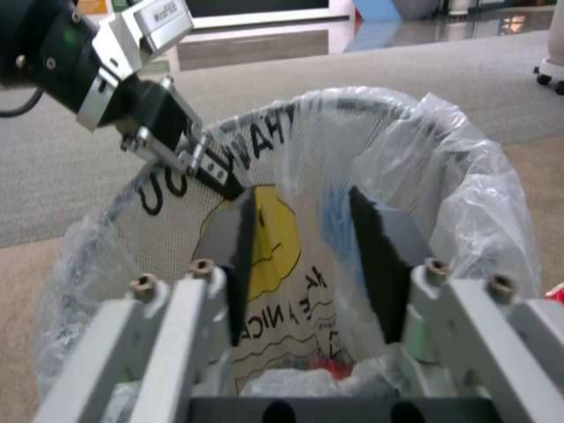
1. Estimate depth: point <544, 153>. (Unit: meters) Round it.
The z-distance from the camera to point <544, 153> is 0.9 m.
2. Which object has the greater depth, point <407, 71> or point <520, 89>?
Of point <407, 71> and point <520, 89>, the camera is farther from point <407, 71>.
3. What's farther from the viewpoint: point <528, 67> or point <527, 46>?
Ranking point <528, 67> and point <527, 46> by depth, the farther comes out as point <527, 46>.
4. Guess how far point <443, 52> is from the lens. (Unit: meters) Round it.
Relative to the camera, point <443, 52> sits at a depth of 2.6 m.
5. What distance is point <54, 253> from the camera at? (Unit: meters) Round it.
The camera is separated from point <54, 253> by 0.7 m.
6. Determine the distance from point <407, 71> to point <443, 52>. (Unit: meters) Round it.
Between point <407, 71> and point <443, 52>, the distance is 0.9 m.
